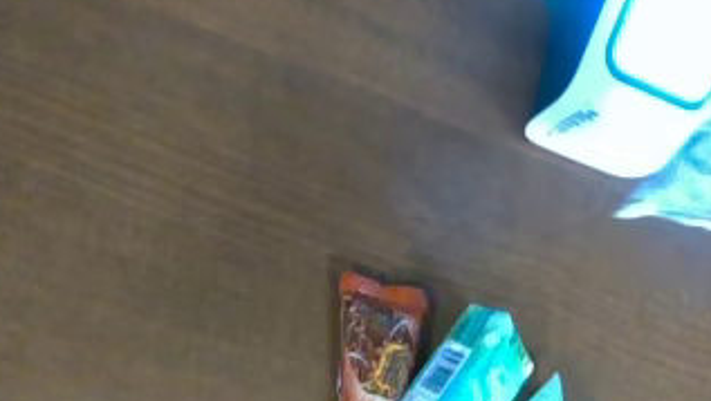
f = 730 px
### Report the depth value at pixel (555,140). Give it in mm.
Pixel (555,140) has a depth from the camera of 443 millimetres.

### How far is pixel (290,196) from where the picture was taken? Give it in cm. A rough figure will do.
From the viewpoint of this photo, pixel (290,196) is 40 centimetres away.

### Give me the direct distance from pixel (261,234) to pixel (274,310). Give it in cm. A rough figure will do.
The estimated distance from pixel (274,310) to pixel (261,234) is 4 centimetres.

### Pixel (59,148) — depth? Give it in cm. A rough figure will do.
The range from the camera to pixel (59,148) is 36 centimetres.

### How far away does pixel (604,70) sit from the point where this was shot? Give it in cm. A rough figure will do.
Measured from the camera, pixel (604,70) is 40 centimetres away.

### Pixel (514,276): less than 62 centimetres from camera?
Yep

